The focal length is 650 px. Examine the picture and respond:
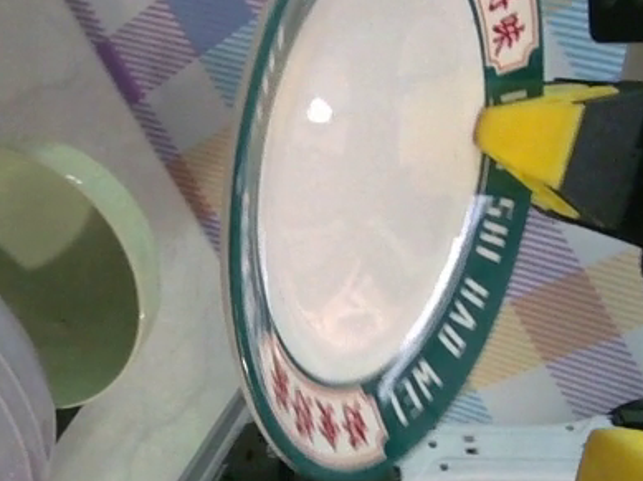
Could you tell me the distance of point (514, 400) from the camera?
2.737ft

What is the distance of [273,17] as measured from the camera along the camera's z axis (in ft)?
0.44

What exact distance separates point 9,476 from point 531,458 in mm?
409

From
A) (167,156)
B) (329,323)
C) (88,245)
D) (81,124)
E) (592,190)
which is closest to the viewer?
(329,323)

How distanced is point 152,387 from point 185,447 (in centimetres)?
5.8

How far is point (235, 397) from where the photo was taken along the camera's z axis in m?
0.65

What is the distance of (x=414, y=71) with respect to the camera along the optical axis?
9.31 inches

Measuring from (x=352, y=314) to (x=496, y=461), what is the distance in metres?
0.33

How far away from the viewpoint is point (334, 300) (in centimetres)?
22.5

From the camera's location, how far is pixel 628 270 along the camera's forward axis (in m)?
0.76

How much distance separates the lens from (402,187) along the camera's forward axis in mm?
252

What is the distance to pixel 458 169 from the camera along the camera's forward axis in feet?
0.90

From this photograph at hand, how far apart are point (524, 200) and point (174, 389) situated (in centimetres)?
38.1

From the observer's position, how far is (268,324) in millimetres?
174

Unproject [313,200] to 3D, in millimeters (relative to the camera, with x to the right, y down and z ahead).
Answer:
(-3, -13, 207)

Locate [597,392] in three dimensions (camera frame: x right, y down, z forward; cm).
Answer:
(32.4, 17.9, 81.3)

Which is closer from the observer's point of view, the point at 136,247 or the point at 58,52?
the point at 136,247

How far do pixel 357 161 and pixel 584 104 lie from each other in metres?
0.10

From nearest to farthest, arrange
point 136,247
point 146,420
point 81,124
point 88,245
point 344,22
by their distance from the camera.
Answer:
point 344,22, point 136,247, point 88,245, point 146,420, point 81,124

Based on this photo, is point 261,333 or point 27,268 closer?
point 261,333

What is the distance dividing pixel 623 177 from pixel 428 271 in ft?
0.30

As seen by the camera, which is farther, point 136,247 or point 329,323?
point 136,247

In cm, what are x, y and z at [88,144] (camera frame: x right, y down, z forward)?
(-23.0, -9.5, 61.8)
